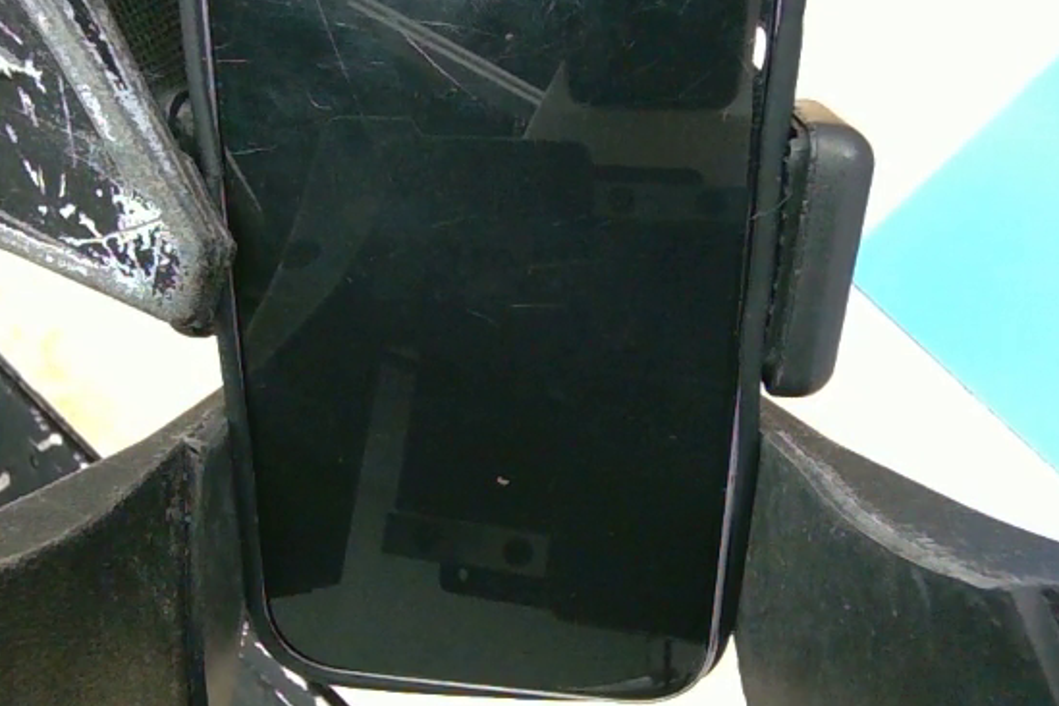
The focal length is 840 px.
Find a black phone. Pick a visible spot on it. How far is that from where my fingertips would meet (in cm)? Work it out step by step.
Where the fingertips would meet: pixel (490, 393), depth ~ 15.0 cm
Black phone: pixel (498, 14), depth ~ 9.8 cm
Ahead = object depth - fingertip depth = 9.8 - 15.0 = -5.2 cm
Right of the fingertips ~ 0.1 cm
Down from the fingertips ~ -4.9 cm
Straight-line distance = sqrt(ahead**2 + right**2 + down**2) = sqrt((-5.2)**2 + 0.1**2 + (-4.9)**2) = 7.1 cm
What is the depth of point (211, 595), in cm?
12.0
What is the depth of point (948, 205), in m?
0.324
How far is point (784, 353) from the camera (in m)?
0.111
